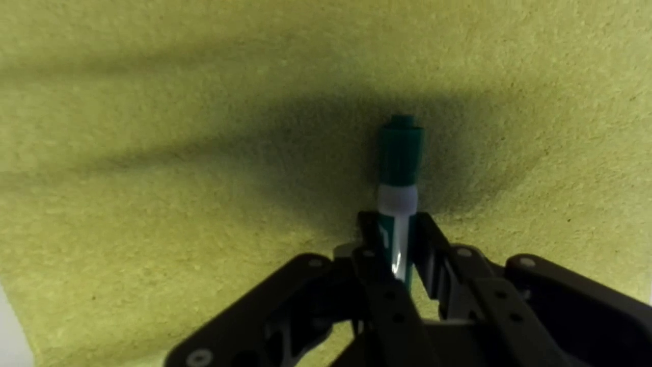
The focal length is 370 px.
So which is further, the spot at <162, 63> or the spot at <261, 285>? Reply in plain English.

The spot at <162, 63> is deeper.

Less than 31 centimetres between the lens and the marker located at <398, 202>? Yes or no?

yes

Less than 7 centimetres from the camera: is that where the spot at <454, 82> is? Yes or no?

no

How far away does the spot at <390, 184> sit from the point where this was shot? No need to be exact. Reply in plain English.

Roughly 16 centimetres.

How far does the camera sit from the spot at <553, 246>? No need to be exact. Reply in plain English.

20 centimetres from the camera.

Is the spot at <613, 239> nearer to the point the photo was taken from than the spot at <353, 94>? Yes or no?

no

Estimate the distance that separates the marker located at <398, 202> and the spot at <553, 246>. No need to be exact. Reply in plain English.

Around 10 centimetres.

